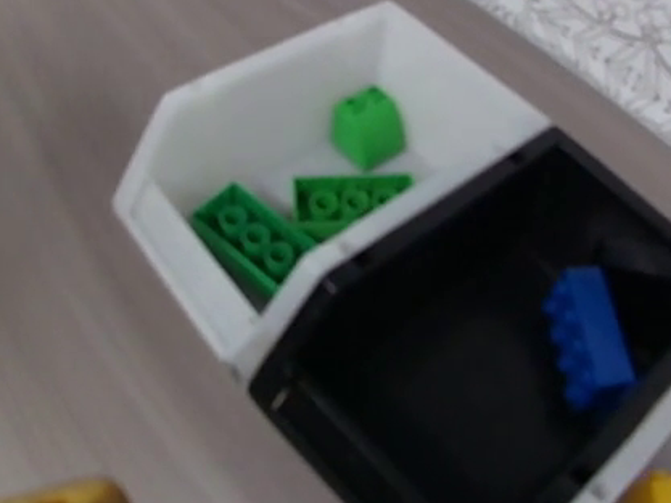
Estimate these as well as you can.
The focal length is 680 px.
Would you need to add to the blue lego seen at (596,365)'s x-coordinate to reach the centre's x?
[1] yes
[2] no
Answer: 2
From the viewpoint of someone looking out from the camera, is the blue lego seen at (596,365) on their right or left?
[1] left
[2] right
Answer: 2
